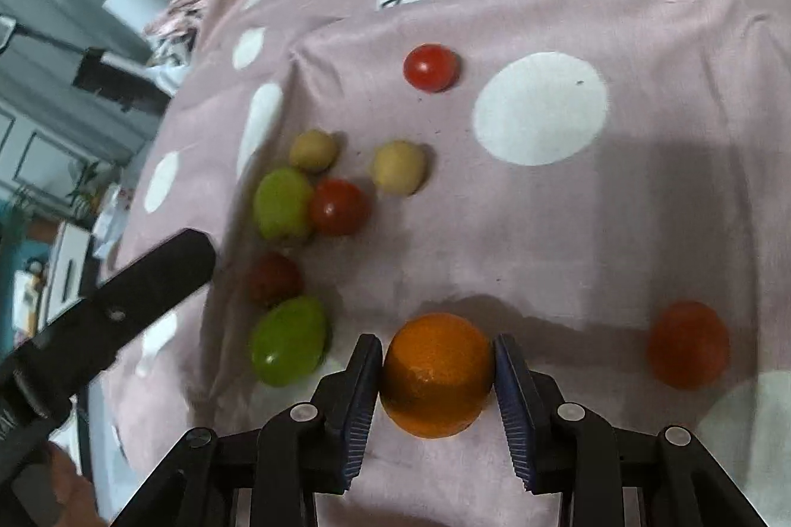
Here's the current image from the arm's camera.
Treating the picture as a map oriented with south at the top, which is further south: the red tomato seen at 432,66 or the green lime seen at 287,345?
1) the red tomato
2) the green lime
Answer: 1
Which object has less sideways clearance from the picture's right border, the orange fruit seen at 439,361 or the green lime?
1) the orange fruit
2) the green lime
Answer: 1
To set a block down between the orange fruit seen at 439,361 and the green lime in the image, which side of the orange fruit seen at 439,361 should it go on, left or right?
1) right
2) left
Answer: 2
